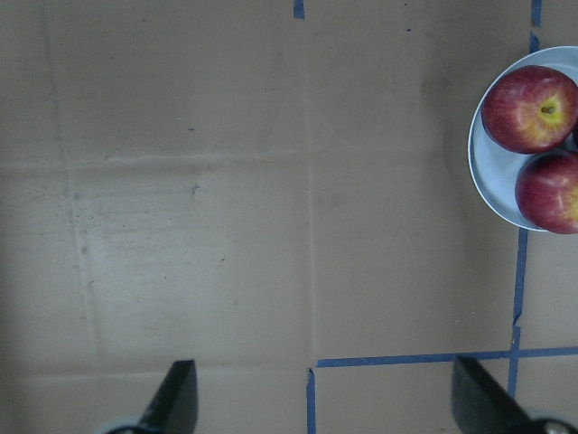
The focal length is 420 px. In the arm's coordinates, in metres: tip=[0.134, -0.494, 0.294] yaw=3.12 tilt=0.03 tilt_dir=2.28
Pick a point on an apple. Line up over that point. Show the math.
Apple: pixel (530, 106)
Spot straight below the gripper: (298, 237)
Gap right in the image ≈ 0.200 m
Gap up in the image ≈ 0.124 m
Image right, in the arm's axes = (cos(yaw), sin(yaw)) = (cos(3.12), sin(3.12)) = (-1.000, 0.022)
Image up, in the arm's axes = (-sin(yaw), cos(yaw)) = (-0.022, -1.000)
Move = gap right * image right + gap up * image up = 0.200 * (-1.000, 0.022) + 0.124 * (-0.022, -1.000) = (-0.203, -0.120) m
Goal = tip + move = (0.134, -0.494) + (-0.203, -0.120) = (-0.069, -0.614) m
Length of the move = sqrt((-0.203)^2 + (-0.120)^2) = 0.236 m
Already lined up (within 0.02 m)? 0.236 >= 0.02, so no
